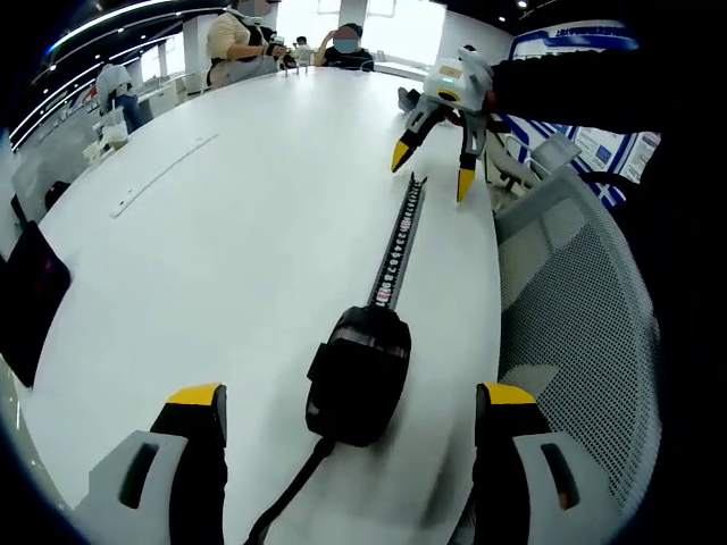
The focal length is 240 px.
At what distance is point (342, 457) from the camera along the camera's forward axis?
0.14 metres

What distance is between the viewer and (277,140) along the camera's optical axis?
1.321ft

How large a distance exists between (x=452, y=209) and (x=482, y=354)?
0.22 m

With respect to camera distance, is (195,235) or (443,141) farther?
(443,141)

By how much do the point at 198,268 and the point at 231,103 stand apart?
0.72 metres

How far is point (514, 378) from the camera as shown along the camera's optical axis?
20.5 cm

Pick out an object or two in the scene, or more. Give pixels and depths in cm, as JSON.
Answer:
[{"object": "case", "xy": [358, 372], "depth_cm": 10.1}]

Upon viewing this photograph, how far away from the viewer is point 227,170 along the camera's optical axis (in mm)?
326

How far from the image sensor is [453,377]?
0.643ft

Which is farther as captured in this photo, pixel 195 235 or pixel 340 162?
pixel 340 162

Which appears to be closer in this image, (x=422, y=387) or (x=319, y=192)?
(x=422, y=387)

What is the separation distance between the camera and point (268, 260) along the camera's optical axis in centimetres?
23.8

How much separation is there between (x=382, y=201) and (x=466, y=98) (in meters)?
0.18

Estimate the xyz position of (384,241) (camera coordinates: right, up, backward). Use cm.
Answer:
(3.0, 4.0, -27.5)

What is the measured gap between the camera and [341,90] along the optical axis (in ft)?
2.40

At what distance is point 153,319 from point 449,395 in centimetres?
29.7

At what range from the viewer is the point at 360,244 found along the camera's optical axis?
267 millimetres

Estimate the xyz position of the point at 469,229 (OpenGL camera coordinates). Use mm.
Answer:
(159, 66, -314)
